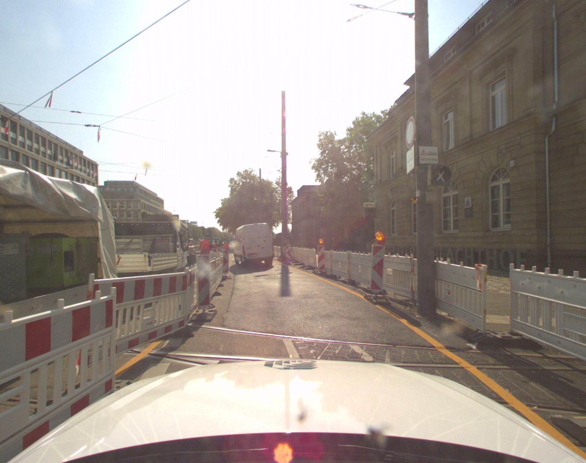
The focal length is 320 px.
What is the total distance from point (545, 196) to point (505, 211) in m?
1.89

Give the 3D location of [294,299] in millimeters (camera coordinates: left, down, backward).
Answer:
(-45, 1664, -7823)

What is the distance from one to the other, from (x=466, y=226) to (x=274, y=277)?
9826 mm

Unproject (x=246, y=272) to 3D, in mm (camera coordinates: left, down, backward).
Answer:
(2445, 2146, -16813)

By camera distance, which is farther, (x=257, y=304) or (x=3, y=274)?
(x=257, y=304)

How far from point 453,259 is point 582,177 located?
20.2 ft

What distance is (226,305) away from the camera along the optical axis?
7645 millimetres

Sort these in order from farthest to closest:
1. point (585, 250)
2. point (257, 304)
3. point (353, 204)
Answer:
point (353, 204) → point (585, 250) → point (257, 304)

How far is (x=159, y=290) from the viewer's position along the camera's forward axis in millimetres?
4446

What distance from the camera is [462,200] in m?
16.0

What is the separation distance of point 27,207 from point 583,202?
15391mm

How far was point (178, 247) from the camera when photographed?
11508 mm

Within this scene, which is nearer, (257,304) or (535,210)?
(257,304)

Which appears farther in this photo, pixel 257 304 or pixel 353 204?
pixel 353 204

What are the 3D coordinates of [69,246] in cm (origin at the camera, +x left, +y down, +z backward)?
(342, 22, -480)

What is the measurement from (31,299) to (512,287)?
678cm

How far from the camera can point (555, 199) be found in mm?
11838

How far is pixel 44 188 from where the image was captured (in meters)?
4.06

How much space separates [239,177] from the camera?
245ft

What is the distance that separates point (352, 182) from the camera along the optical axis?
43632 millimetres

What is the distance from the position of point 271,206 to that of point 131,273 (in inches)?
2465

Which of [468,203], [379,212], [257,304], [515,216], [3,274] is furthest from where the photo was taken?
[379,212]

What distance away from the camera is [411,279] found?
7.24 metres
